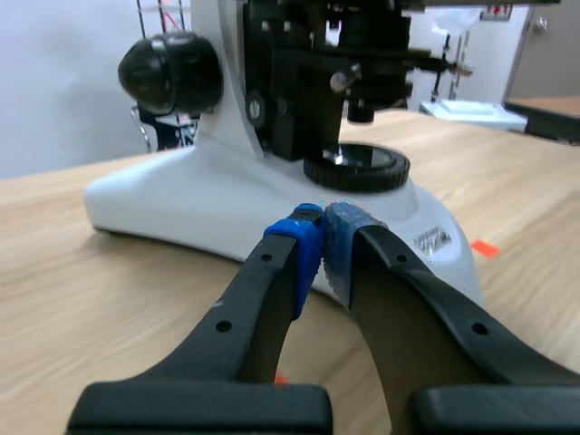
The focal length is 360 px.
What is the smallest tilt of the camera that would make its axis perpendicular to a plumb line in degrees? 28
